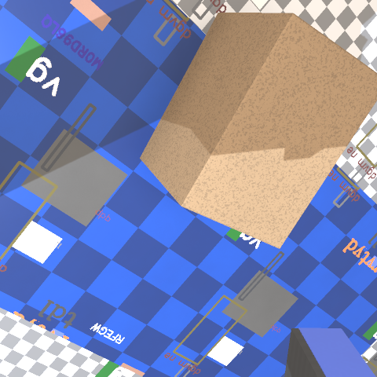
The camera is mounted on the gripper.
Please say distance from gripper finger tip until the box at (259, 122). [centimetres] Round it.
16
